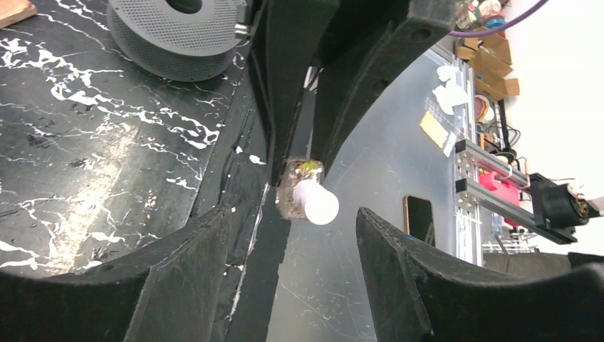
- Would the grey filament spool have to move leftward in the image to sit directly above or below the small bottle at (307, 202)?
- no
- Held up as a printed transparency and seen from its printed side, which side of the small bottle at (307, 202) would the grey filament spool be on, left or right?
- left
- If the camera's near clipping plane were pushed steadily outward, which of the grey filament spool or the small bottle at (307, 202) would get clipped first?
- the small bottle
- If the true camera distance of the small bottle at (307, 202) were mistakenly recorded as the distance of the grey filament spool, would the recorded value for the grey filament spool be too high or too low?
- too low
- If a horizontal line sweeps up the photo from its bottom edge, which would it touch first, the grey filament spool or the small bottle at (307, 202)?
- the small bottle
